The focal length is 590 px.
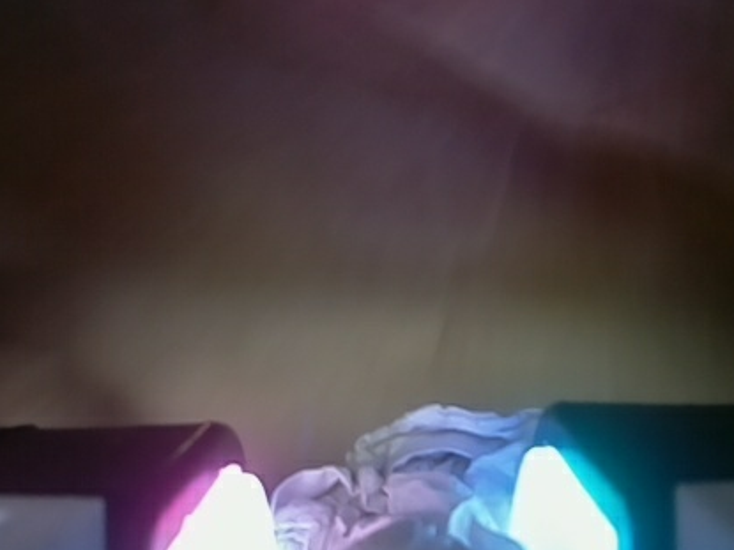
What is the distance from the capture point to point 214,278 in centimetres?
11.3

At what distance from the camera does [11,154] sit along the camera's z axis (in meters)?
0.115

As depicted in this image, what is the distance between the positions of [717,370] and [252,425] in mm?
88

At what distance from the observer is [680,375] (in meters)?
0.105

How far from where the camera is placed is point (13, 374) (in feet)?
0.385

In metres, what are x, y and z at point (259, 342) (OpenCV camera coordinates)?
(-0.021, 0.013, 0.113)

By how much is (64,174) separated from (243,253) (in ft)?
0.132

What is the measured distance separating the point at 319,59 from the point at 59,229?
6.2cm

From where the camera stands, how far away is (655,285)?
106mm

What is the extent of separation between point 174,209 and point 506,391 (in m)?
0.072

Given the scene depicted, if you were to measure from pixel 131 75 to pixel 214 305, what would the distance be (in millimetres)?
48

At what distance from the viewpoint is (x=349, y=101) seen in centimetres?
10.9

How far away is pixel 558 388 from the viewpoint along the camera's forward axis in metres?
0.107

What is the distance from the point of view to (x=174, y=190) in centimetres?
11.3

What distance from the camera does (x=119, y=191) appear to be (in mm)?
114

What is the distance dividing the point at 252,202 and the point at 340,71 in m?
0.030

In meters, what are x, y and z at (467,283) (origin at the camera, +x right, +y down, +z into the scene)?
(0.019, 0.002, 0.109)

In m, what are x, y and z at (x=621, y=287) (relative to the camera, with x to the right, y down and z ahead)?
(0.047, 0.002, 0.106)
